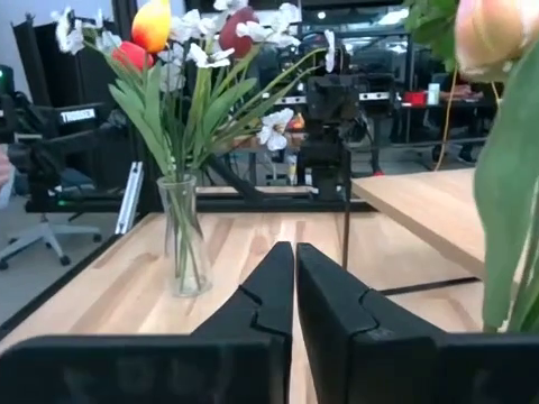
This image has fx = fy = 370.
| the red-and-orange tulip at 152,18 left-right offset from the fingertips | left: 12.3cm |
| the red tulip at 129,54 in-plane gripper correction | left: 15.0cm, up: 6.4cm |
| Vertical gripper aim correction toward the red-and-orange tulip at 152,18 (wrist cam) | up |
